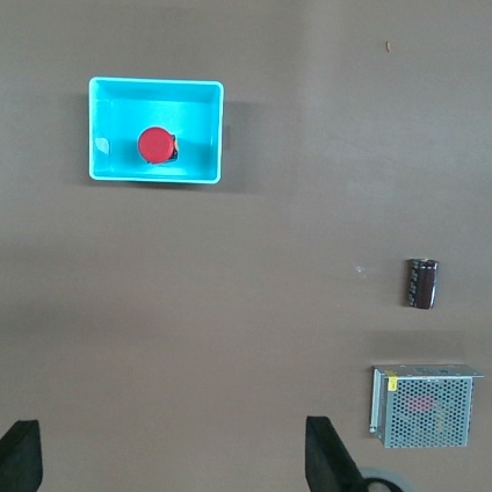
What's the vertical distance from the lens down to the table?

57.1 centimetres

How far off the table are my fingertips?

41.8 centimetres

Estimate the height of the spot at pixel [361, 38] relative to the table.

0.0 centimetres

